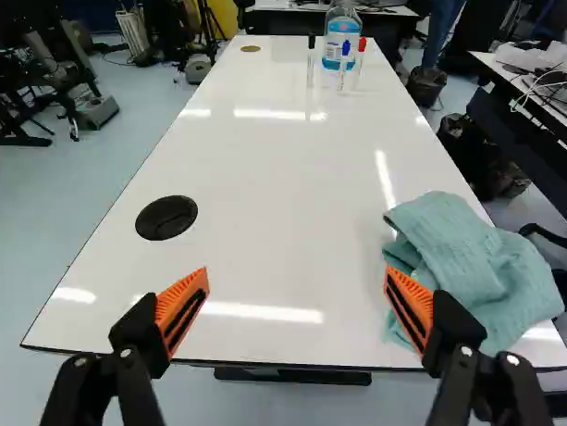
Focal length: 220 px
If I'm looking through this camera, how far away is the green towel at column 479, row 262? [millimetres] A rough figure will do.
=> Roughly 200 millimeters
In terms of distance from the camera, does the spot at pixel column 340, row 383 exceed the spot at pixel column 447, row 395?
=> Yes
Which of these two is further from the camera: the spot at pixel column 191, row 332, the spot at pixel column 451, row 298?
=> The spot at pixel column 191, row 332
